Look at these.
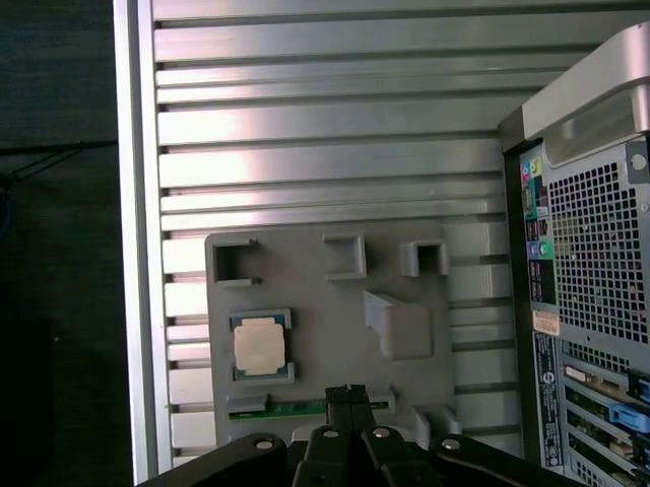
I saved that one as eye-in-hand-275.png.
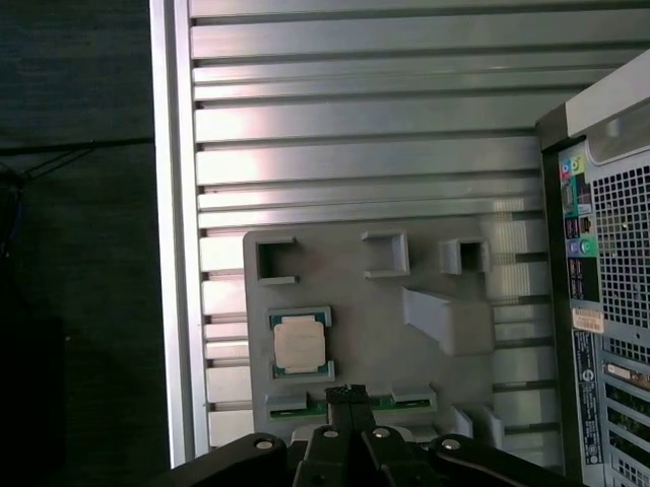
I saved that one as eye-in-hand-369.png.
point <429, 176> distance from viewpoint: 15 in
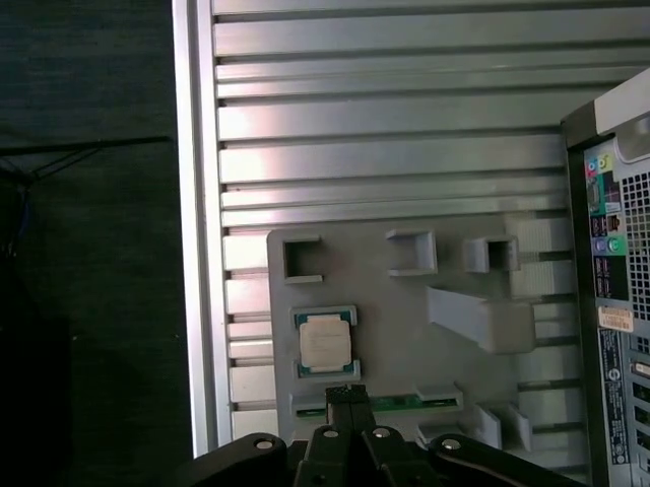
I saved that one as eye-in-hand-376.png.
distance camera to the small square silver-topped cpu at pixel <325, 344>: 14 in
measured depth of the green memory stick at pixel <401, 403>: 14 in
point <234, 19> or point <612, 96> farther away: point <234, 19>
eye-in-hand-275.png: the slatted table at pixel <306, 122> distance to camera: 15 in
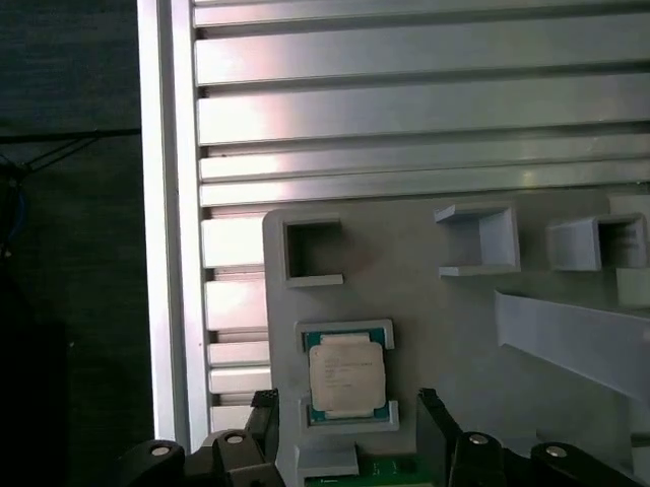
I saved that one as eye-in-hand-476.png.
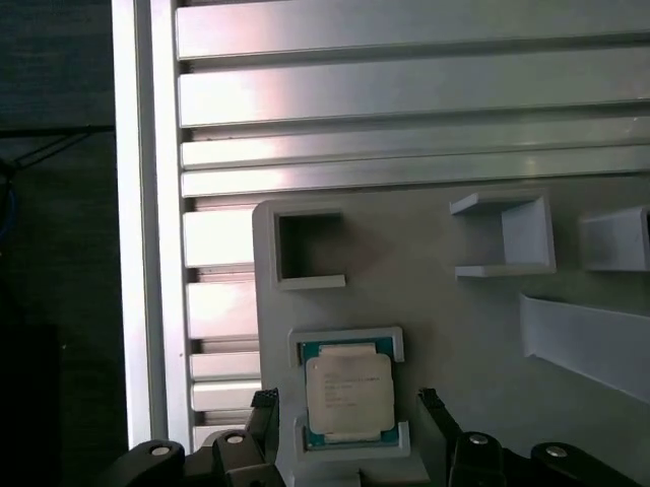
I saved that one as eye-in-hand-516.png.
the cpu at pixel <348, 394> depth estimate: 8 in
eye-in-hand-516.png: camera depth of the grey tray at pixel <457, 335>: 8 in
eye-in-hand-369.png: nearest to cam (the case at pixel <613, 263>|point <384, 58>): the case at pixel <613, 263>
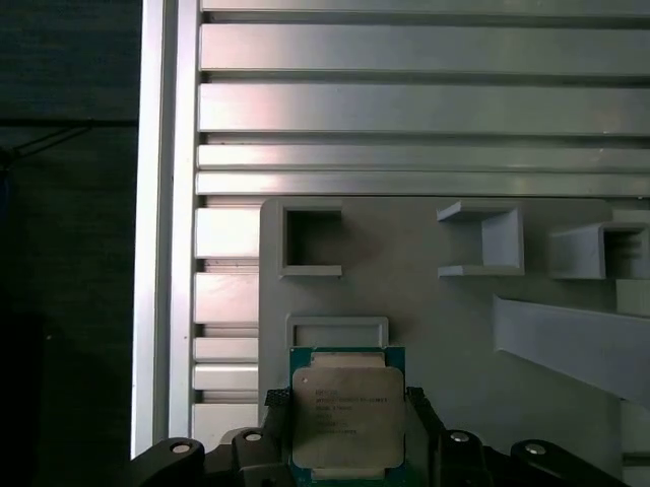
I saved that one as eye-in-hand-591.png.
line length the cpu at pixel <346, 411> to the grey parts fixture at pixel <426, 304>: 4 in
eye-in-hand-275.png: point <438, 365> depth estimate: 14 in
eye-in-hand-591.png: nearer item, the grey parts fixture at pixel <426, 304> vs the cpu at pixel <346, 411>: the cpu
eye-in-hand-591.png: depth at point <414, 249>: 10 in
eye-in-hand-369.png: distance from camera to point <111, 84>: 49 in
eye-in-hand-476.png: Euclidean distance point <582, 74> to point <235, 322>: 11 in
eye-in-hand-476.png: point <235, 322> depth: 10 in
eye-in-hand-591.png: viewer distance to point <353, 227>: 10 in
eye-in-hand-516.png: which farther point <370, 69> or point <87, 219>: point <87, 219>
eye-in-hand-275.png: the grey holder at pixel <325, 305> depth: 14 in
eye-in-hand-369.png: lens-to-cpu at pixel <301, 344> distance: 14 in
